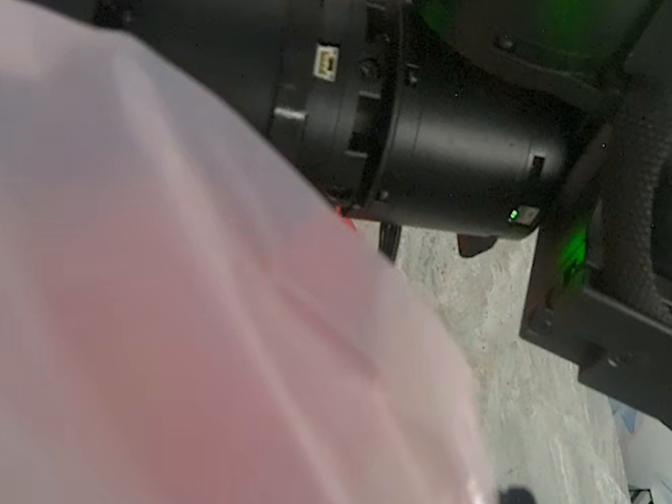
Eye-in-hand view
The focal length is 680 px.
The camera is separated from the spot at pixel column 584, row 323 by 6.0 in.
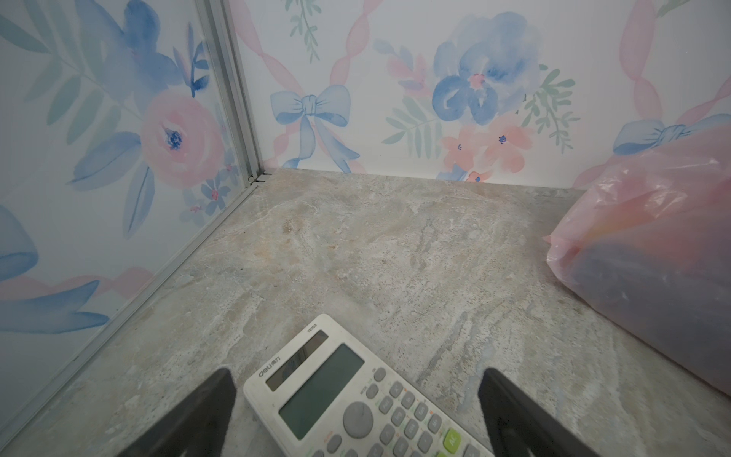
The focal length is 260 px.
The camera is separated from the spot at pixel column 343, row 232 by 12.8 in.
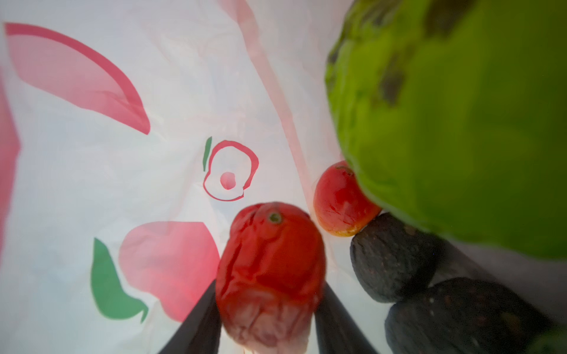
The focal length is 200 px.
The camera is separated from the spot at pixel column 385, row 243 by 5.2 in.
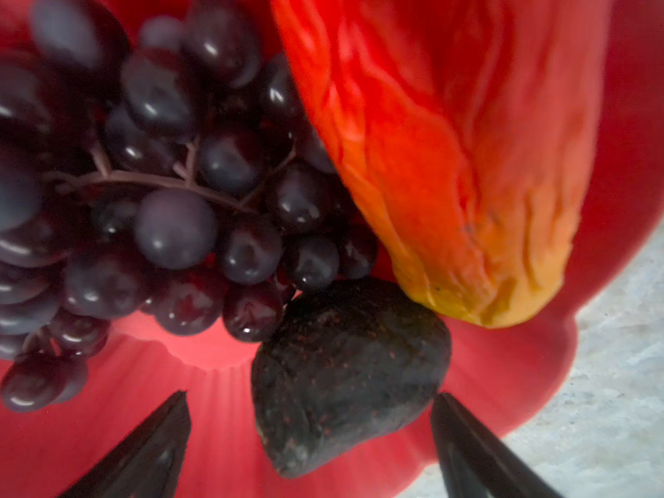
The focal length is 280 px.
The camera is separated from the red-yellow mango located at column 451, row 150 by 1.7 in.
